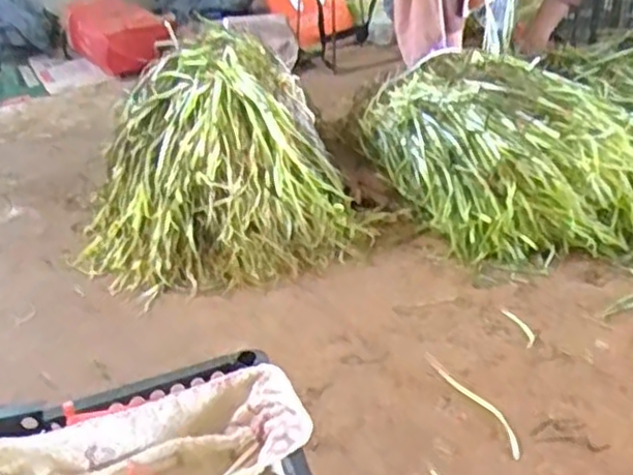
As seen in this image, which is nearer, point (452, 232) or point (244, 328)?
point (244, 328)

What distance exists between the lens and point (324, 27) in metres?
2.71

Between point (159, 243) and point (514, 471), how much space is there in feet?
2.77

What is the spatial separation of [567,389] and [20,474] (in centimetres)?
79.8

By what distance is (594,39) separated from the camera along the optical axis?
8.143ft

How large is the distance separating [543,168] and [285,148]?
529mm

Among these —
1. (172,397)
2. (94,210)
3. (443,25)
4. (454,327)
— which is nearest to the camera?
(172,397)

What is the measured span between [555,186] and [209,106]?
72.3 centimetres

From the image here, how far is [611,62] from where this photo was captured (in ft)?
7.50

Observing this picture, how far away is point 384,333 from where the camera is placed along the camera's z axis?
4.343 feet

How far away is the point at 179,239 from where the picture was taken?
1.54 meters

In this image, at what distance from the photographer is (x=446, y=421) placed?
1.13 m

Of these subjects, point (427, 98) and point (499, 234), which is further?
point (427, 98)

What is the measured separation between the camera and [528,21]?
251.1cm

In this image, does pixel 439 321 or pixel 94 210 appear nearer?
pixel 439 321

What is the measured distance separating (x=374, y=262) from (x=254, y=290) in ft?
0.85

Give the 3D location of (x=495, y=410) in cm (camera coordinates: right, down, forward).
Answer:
(26.6, 25.7, 113.0)

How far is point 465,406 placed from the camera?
114.8 centimetres

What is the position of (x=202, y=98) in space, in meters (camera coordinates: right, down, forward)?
(-0.247, -0.299, 1.633)

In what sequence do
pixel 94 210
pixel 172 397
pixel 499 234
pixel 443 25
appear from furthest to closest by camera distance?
pixel 443 25, pixel 94 210, pixel 499 234, pixel 172 397

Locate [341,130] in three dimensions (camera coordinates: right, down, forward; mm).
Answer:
(67, -287, 2056)

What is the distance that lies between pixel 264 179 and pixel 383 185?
35.0 cm

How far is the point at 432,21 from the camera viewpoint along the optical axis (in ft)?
7.12
